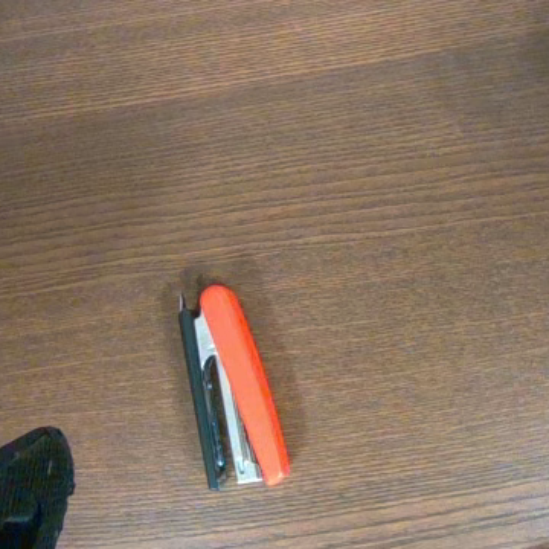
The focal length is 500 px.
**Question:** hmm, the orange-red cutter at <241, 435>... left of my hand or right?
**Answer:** Left

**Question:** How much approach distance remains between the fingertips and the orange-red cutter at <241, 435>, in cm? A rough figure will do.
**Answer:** Roughly 12 centimeters

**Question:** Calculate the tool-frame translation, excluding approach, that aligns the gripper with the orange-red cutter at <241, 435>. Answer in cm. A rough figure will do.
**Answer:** Left: 4 centimeters; down: 11 centimeters

